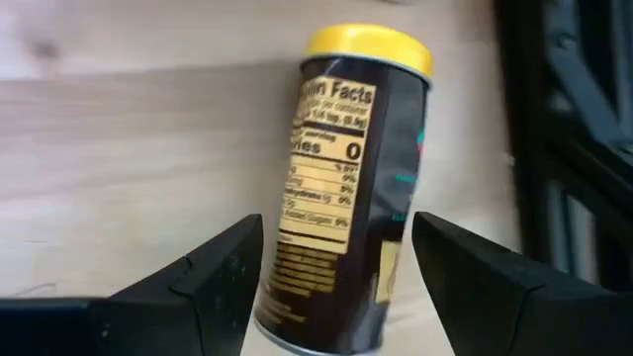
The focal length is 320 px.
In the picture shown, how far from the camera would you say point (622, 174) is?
0.130 meters

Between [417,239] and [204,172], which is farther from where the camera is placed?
[204,172]

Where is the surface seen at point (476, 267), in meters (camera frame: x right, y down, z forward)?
(0.037, 0.021, 0.072)

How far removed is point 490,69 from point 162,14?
6.34 inches

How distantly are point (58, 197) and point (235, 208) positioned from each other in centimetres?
6.7

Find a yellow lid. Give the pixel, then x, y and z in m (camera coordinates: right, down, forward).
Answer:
(368, 45), at (0.016, -0.040, 0.098)

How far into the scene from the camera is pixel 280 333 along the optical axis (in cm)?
9.8

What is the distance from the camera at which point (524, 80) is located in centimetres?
16.5

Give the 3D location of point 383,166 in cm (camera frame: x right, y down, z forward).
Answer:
(2.1, -0.3, 9.9)

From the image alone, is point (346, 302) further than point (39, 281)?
No

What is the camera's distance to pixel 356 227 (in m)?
0.097

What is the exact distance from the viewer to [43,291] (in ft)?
0.404

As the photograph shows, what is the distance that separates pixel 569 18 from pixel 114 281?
0.231 meters

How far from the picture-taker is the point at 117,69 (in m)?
0.126

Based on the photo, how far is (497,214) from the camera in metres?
0.176

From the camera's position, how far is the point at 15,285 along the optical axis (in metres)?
0.121

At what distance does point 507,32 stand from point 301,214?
15.2cm

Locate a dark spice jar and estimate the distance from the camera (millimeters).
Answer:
(346, 188), 97 millimeters

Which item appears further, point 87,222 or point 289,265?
point 87,222
